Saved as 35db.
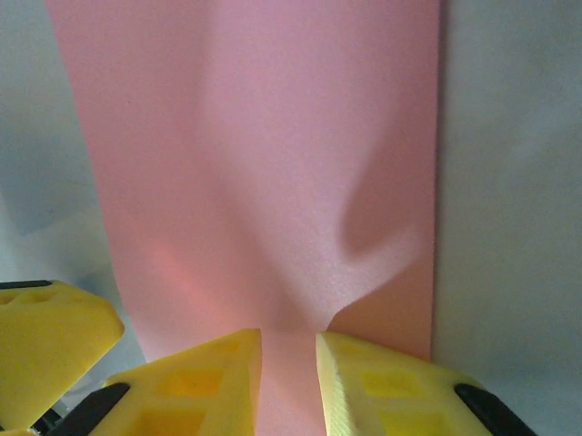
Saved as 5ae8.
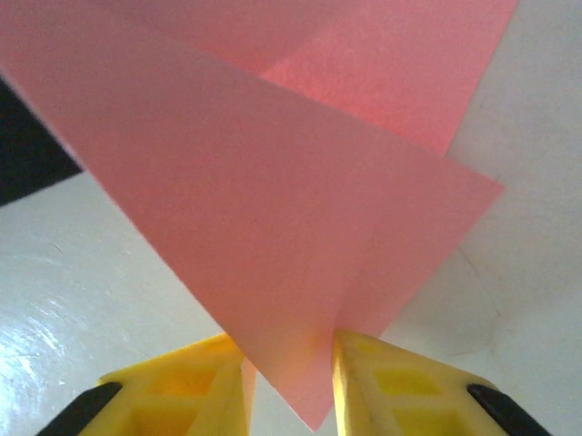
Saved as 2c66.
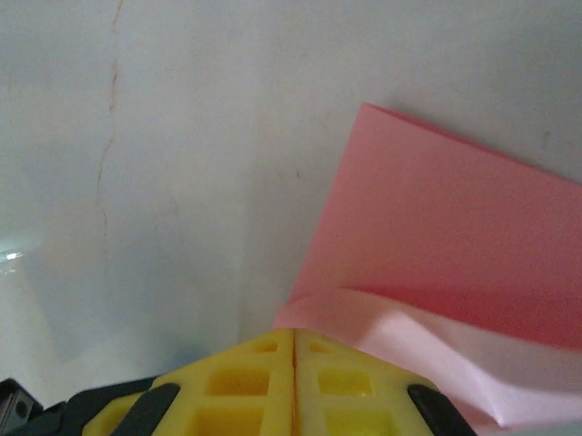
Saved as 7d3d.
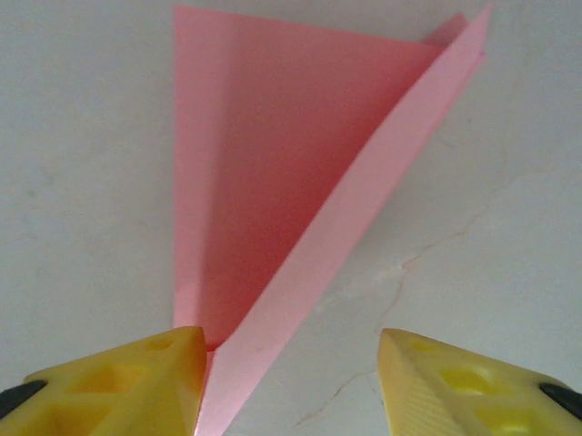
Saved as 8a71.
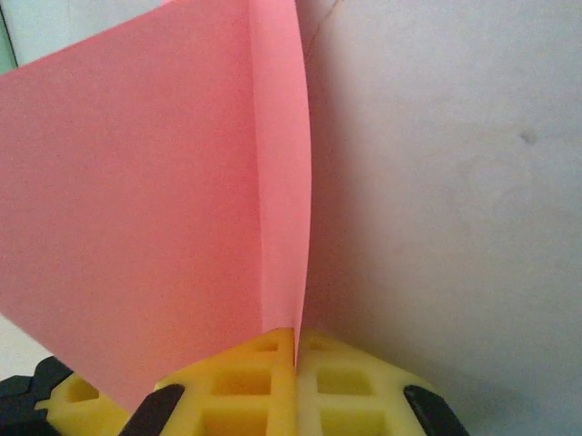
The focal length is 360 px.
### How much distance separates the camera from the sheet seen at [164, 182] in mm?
96

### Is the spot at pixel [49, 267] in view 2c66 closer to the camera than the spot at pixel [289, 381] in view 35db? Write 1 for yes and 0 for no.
0

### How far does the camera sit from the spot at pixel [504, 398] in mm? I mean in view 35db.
71

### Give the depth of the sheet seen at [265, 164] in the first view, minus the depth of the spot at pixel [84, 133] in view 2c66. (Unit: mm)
-73

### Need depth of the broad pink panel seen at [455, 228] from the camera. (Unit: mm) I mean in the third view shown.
75

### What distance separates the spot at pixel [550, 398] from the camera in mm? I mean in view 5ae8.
100

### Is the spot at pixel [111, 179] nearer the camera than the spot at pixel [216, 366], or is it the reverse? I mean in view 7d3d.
spot at pixel [111, 179]

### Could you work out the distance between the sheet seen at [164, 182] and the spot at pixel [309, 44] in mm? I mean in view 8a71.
51

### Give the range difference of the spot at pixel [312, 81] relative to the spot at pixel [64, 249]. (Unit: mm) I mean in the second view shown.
-40

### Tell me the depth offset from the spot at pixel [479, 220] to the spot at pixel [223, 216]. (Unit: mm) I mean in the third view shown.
43

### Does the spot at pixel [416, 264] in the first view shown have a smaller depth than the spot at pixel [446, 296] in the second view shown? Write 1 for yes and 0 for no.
1

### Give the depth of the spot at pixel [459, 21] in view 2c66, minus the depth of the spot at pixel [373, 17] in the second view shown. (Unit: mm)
-20

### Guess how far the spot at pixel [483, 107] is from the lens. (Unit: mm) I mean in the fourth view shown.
105

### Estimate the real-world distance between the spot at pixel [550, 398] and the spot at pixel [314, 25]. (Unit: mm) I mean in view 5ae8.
120

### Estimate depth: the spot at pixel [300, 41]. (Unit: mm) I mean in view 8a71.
71

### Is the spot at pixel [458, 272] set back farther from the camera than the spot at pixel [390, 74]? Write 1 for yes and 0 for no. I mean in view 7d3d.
1

